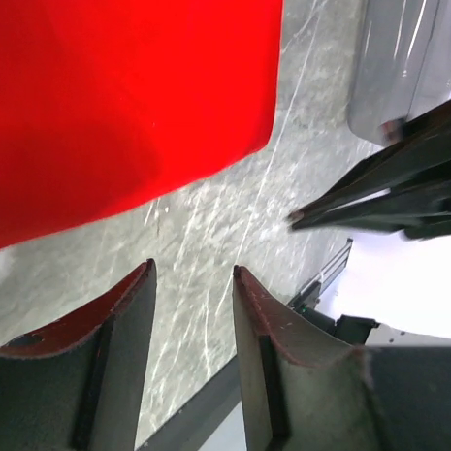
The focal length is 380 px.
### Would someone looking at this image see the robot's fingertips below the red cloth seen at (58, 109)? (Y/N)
Y

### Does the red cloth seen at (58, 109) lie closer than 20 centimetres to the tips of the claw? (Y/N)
Y

